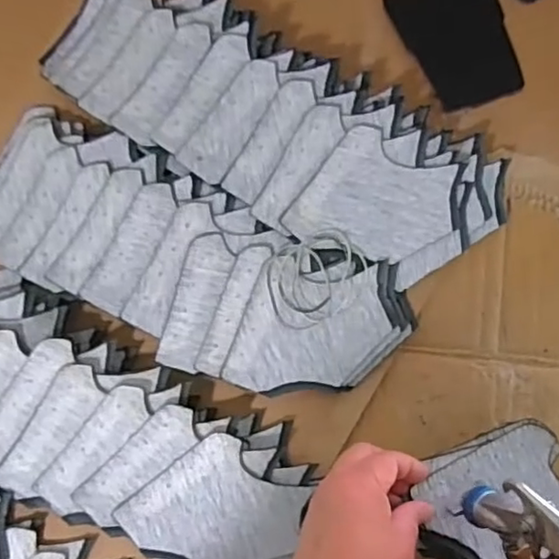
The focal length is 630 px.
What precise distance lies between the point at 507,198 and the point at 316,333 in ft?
0.67

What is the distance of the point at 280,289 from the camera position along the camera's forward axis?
0.50 meters

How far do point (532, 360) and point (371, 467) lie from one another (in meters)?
0.20

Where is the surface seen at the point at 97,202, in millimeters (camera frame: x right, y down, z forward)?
(-133, -52, 538)

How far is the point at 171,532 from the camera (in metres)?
0.47

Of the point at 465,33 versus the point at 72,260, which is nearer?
the point at 72,260

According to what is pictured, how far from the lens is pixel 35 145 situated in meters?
0.57

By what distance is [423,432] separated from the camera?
48.8cm

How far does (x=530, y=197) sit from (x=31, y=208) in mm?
402

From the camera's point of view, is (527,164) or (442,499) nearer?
(442,499)

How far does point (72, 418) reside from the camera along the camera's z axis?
502 mm

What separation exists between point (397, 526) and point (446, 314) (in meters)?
0.20

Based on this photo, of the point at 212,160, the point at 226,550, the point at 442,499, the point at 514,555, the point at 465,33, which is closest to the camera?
the point at 514,555

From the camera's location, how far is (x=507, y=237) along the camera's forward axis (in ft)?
1.73

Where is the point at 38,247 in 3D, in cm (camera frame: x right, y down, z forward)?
(-17.6, -1.8, 53.7)

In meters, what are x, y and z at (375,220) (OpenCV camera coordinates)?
(0.079, -0.045, 0.513)

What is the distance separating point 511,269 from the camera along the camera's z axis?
519mm

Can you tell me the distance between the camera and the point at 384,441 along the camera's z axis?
0.49m

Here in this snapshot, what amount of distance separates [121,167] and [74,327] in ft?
0.42

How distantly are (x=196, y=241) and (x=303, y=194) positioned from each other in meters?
0.09

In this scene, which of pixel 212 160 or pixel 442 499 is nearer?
pixel 442 499

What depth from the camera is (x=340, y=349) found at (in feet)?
1.63

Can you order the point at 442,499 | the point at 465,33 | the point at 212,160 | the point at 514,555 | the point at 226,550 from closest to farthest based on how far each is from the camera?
the point at 514,555 < the point at 442,499 < the point at 226,550 < the point at 212,160 < the point at 465,33
